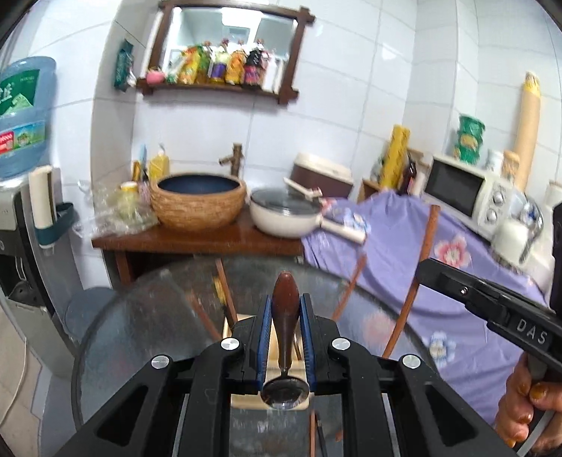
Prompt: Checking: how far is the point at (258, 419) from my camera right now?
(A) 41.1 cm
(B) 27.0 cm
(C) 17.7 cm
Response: B

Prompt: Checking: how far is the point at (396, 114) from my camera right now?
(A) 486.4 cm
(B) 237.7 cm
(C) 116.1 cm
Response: C

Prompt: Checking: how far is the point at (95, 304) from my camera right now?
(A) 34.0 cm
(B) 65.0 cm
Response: B

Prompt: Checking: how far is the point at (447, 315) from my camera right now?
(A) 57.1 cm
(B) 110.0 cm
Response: A

